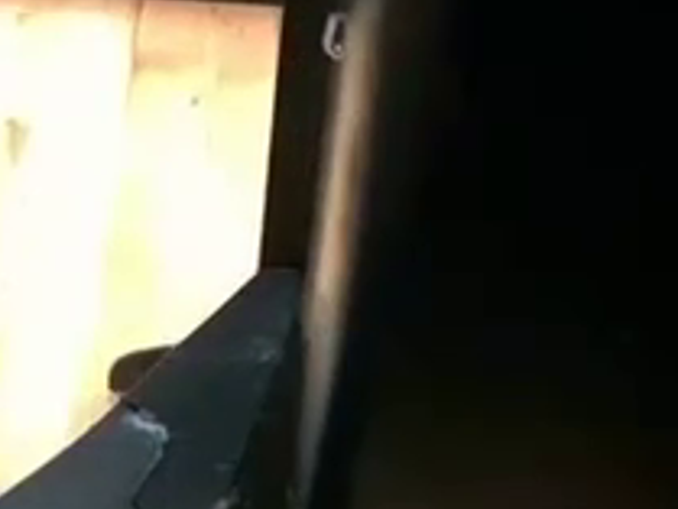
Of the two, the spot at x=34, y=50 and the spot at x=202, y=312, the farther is the spot at x=34, y=50.
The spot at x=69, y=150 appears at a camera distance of 23.6 inches.
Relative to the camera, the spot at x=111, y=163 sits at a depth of 23.5 inches.
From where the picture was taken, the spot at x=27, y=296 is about 20.4 inches away.
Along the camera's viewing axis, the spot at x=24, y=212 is 22.0 inches out.
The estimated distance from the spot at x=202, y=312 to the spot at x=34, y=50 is 9.8 inches.
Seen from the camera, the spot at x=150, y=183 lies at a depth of 23.1 inches.
